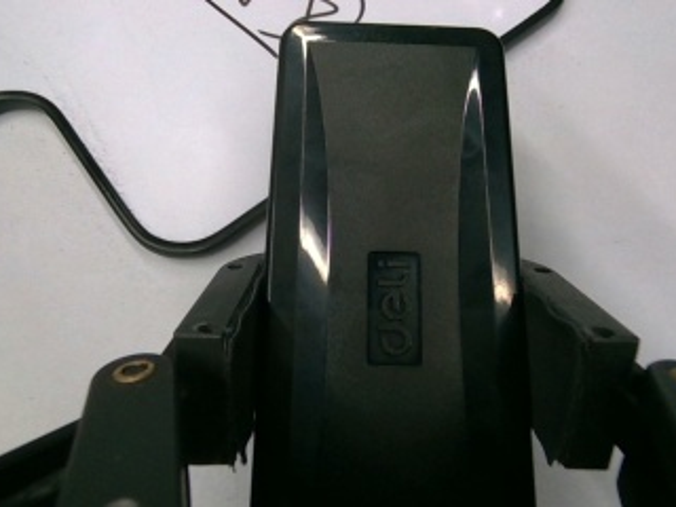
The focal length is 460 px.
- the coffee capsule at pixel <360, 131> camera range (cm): Coffee capsule not found.
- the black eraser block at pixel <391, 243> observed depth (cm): 7.7
